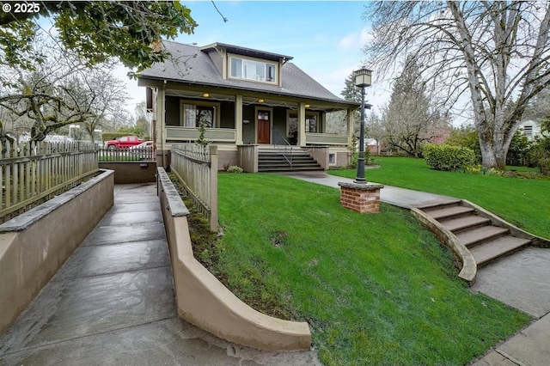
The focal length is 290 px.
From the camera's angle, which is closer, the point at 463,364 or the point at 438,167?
the point at 463,364

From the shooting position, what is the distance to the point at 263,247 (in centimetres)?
401

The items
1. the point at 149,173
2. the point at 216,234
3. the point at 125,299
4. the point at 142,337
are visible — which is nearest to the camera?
the point at 142,337

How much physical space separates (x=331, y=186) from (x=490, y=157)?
1125 cm

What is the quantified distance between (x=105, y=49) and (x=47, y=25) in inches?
109

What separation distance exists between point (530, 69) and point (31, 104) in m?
17.7

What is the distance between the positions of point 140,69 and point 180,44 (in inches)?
554

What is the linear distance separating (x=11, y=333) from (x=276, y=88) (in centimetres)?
1506

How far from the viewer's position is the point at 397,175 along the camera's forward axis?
463 inches

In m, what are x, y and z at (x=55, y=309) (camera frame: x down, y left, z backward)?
(1.26, 2.18, -2.88)

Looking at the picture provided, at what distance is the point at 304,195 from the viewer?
6816 mm

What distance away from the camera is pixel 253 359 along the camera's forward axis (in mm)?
2441

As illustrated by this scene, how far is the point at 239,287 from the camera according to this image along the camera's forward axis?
3.16 meters

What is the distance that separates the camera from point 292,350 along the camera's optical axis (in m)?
2.59

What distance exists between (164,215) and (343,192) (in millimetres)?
3669

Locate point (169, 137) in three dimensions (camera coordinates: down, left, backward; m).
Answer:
(-2.00, 4.67, -12.84)

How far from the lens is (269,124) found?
18.4 metres

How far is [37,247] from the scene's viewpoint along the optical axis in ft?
9.98

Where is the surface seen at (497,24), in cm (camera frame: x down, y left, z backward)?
(-718, -1006, -1312)

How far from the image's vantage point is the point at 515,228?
6234 mm

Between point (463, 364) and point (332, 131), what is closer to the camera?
point (463, 364)

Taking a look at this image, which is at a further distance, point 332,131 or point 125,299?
point 332,131

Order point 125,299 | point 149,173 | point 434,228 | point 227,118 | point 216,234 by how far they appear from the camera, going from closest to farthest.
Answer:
point 125,299, point 216,234, point 434,228, point 149,173, point 227,118
